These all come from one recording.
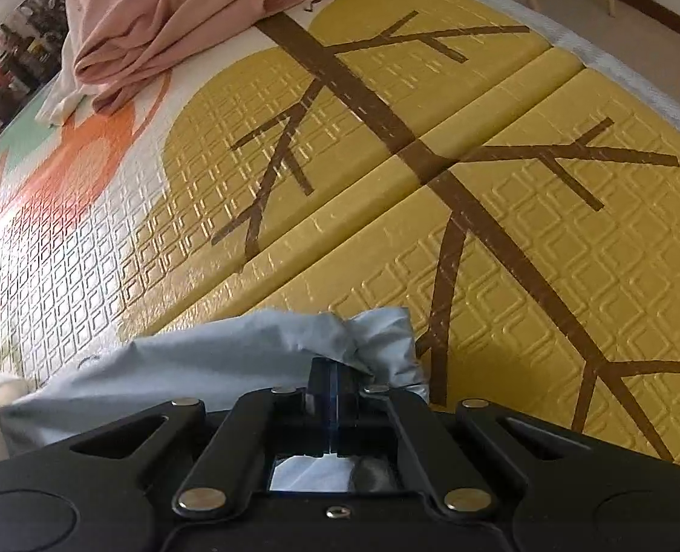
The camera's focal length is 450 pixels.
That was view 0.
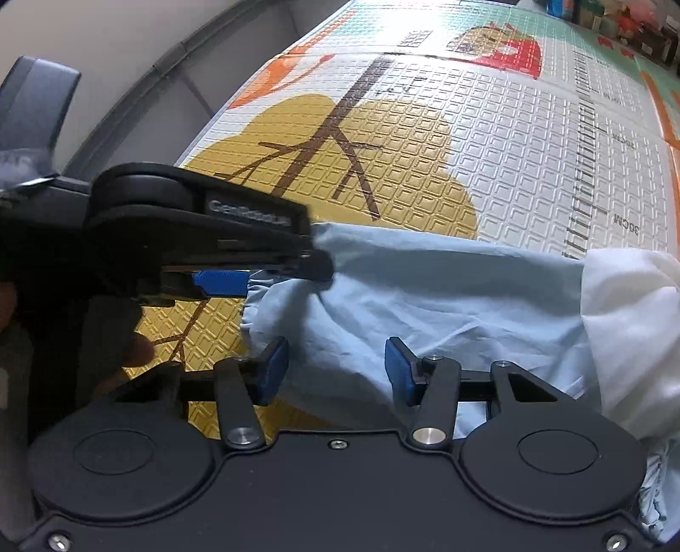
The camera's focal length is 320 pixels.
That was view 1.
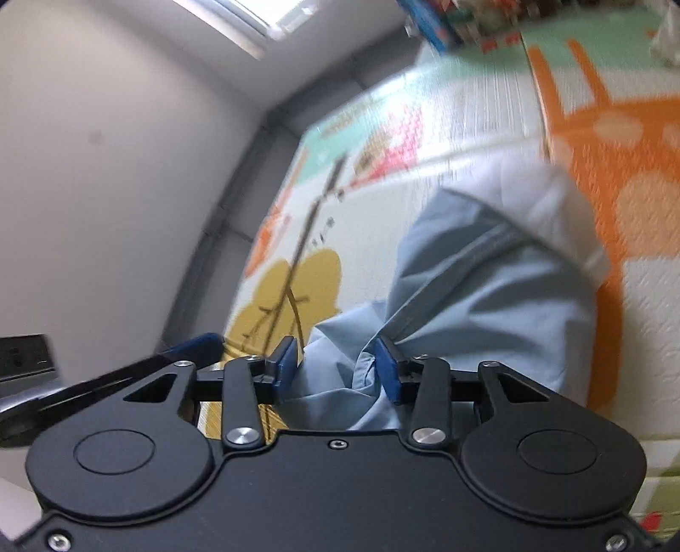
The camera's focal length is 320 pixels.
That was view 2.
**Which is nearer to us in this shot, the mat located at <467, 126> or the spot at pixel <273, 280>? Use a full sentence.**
In this photo, of the mat located at <467, 126> and the spot at pixel <273, 280>, the one closer to the camera is the mat located at <467, 126>.

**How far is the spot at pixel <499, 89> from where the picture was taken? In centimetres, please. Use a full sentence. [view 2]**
The camera sees the spot at pixel <499, 89> at a depth of 32.9 centimetres.

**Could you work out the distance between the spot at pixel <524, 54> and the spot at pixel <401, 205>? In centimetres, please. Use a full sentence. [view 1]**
The spot at pixel <524, 54> and the spot at pixel <401, 205> sit about 30.0 centimetres from each other.

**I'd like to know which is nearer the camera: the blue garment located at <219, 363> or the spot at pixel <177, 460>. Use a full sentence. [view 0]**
In the depth comparison of the blue garment located at <219, 363> and the spot at pixel <177, 460>, the closer one is the spot at pixel <177, 460>.

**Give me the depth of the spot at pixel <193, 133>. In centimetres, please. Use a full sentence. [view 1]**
The depth of the spot at pixel <193, 133> is 110.5 centimetres.

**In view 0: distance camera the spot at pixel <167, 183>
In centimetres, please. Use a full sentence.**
The spot at pixel <167, 183> has a depth from the camera of 27.1 centimetres.

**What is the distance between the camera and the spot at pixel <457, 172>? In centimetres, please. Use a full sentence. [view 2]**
The camera is separated from the spot at pixel <457, 172> by 32.4 centimetres.

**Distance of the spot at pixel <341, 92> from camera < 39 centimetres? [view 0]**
Yes

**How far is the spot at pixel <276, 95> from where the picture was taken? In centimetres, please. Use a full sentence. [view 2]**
The spot at pixel <276, 95> has a depth from the camera of 153.8 centimetres.

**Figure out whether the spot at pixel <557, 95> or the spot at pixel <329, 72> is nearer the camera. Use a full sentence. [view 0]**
Between the spot at pixel <557, 95> and the spot at pixel <329, 72>, the nearer to the camera turns out to be the spot at pixel <557, 95>.

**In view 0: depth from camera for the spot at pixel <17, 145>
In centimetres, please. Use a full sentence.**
The camera sees the spot at pixel <17, 145> at a depth of 49.0 centimetres.

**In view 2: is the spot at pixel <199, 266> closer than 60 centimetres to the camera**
No

